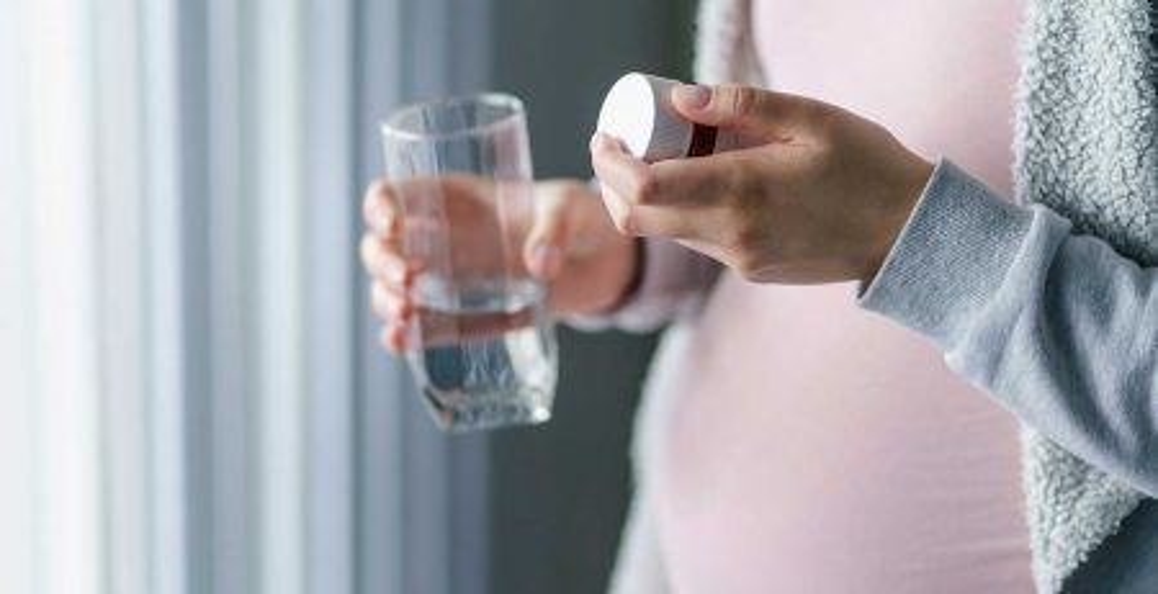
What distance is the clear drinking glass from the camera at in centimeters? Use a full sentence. The clear drinking glass is at a depth of 112.0cm.
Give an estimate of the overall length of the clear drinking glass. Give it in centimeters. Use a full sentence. End to end, the clear drinking glass spans about 14.0cm.
